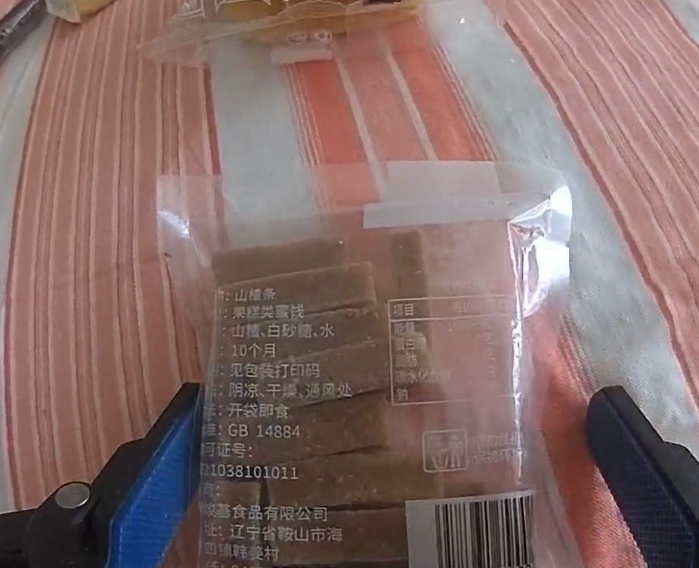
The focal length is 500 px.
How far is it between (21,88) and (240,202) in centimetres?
14.0

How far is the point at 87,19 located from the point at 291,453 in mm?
220

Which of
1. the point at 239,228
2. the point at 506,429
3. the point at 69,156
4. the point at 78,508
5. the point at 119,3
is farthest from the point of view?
the point at 119,3

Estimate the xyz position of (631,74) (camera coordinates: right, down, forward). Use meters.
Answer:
(0.100, -0.075, 0.150)

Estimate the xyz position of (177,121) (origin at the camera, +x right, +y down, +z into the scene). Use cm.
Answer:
(-6.0, -5.5, 16.0)

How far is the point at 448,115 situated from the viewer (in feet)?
0.488

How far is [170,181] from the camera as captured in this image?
0.494ft

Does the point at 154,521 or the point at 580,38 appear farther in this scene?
the point at 580,38

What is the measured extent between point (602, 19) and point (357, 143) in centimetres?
11.5

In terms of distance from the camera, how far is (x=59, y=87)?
178 mm

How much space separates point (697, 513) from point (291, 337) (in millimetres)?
86

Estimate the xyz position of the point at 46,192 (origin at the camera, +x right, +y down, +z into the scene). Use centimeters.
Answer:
(-11.0, -3.1, 15.6)

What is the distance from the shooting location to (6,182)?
0.530 ft

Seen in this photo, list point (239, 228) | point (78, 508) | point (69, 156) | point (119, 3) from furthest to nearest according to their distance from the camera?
point (119, 3), point (69, 156), point (239, 228), point (78, 508)

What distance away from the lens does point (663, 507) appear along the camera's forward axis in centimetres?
7.0

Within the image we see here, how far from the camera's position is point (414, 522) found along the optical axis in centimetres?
8.9

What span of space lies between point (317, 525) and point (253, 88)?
13.6cm

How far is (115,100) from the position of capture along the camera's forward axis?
169 mm

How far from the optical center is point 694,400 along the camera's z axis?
0.108 meters

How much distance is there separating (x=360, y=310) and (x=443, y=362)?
20 mm

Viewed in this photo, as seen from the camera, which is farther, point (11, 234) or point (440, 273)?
point (11, 234)

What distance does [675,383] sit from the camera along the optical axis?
4.34 inches
